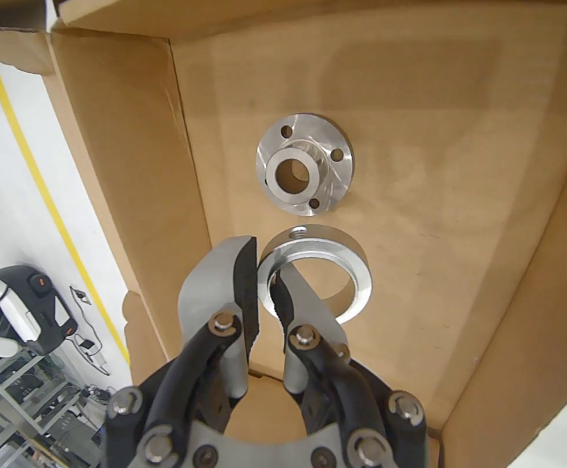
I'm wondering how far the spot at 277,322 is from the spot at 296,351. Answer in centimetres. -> 15.8 centimetres
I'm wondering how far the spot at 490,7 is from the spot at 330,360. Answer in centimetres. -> 14.1 centimetres
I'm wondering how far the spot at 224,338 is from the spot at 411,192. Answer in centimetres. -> 12.0 centimetres
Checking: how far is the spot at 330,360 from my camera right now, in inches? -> 3.1 inches
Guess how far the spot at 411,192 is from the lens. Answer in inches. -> 5.9 inches
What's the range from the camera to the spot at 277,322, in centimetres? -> 23.4 centimetres
